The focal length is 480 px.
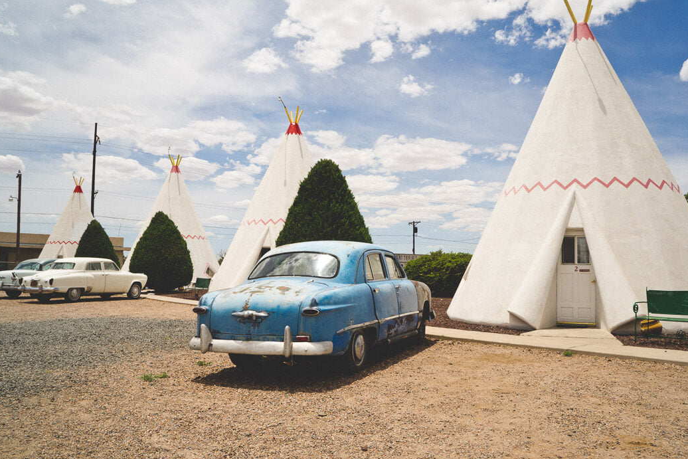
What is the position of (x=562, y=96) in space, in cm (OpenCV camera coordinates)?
(454, -276, 984)

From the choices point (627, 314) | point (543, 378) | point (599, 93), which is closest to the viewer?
point (543, 378)

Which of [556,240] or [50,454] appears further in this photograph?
[556,240]

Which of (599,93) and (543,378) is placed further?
(599,93)

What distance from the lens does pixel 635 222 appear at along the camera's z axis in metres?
8.42

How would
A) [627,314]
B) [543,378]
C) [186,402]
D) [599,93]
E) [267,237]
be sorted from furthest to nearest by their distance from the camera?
[267,237]
[599,93]
[627,314]
[543,378]
[186,402]

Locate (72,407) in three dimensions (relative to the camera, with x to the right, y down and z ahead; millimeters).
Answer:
(-2335, 1533, 4154)

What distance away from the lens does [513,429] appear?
3.59 m

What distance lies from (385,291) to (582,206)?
16.0 feet

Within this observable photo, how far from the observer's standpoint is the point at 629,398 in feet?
14.4

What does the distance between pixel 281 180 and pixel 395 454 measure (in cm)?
1478

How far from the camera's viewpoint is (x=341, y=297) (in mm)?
5049

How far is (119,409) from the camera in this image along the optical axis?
412 centimetres

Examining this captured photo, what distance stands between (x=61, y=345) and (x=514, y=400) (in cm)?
629

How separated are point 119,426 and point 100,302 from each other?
12377 millimetres

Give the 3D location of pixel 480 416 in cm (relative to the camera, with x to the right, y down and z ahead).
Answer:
(114, 156, 391)

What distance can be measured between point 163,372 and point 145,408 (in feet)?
4.00

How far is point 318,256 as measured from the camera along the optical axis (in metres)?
5.80

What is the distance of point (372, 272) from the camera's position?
613 cm

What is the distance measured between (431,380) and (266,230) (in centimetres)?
1209

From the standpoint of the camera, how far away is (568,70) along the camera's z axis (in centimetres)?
1000

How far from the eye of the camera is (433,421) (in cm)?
379
